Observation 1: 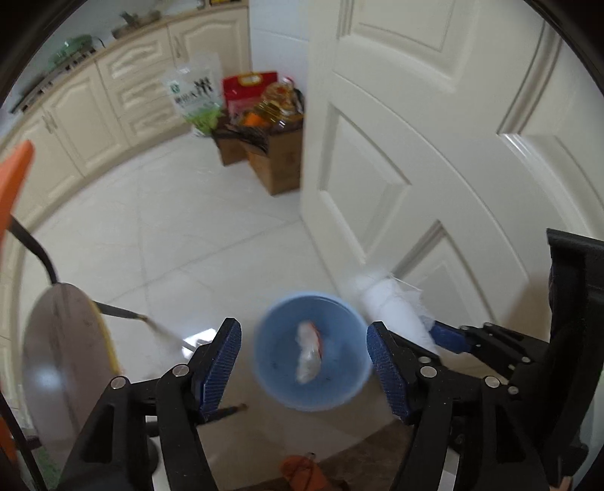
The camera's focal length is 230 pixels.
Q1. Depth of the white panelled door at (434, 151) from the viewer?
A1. 29.4 centimetres

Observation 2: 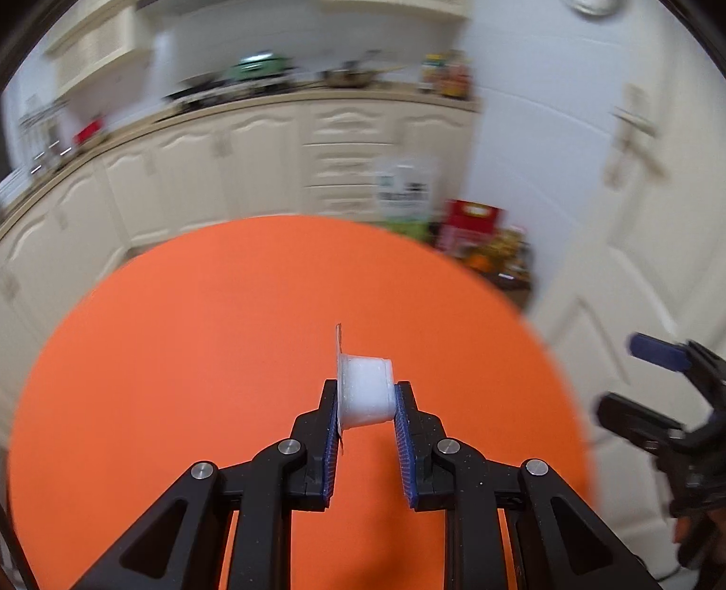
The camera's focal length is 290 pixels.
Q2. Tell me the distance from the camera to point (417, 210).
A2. 149.5 centimetres

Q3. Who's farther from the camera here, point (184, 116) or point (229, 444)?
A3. point (184, 116)

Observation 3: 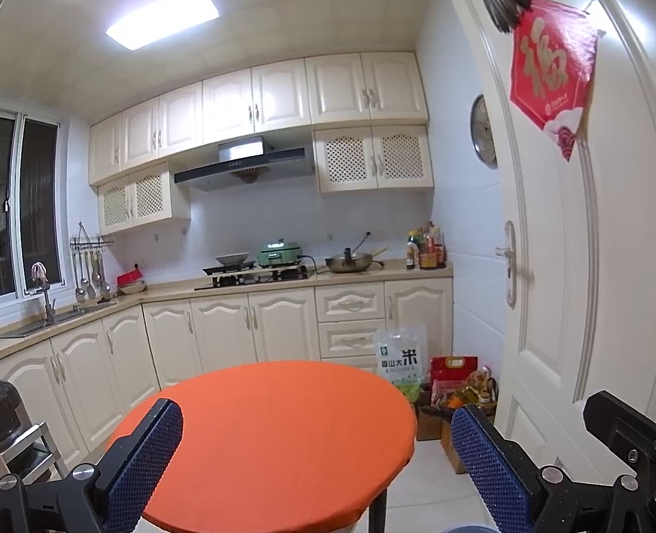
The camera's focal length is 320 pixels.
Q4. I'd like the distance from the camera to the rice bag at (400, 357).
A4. 189.0 centimetres

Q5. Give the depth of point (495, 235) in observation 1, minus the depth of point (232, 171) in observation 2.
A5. -114.3 centimetres

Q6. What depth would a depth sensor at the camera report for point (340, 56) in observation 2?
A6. 141.8 centimetres

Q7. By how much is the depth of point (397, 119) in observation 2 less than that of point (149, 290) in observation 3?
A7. 97.6 centimetres

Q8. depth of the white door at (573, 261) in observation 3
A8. 50.7 centimetres

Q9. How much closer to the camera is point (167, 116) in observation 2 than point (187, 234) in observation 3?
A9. 139.7 centimetres

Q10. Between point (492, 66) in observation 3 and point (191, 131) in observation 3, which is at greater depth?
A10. point (191, 131) in observation 3

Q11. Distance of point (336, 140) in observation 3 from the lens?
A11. 222.7 centimetres

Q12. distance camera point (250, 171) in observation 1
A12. 108.6 centimetres

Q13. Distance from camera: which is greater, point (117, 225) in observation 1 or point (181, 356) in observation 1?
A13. point (117, 225) in observation 1

